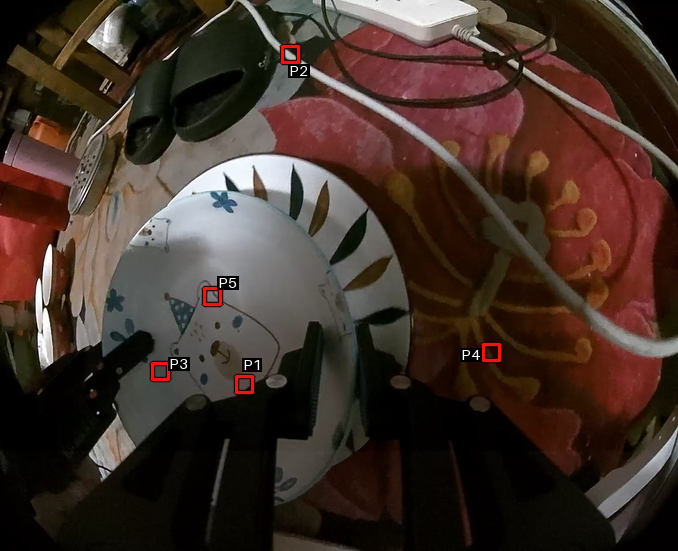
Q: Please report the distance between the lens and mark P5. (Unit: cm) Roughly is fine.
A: 15 centimeters
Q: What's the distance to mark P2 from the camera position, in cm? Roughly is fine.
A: 17 centimeters
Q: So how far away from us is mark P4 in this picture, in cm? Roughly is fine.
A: 12 centimeters
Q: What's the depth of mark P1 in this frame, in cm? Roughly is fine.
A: 14 centimeters
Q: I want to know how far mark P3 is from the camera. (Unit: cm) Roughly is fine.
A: 15 centimeters
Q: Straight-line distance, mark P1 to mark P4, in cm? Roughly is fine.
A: 14 centimeters
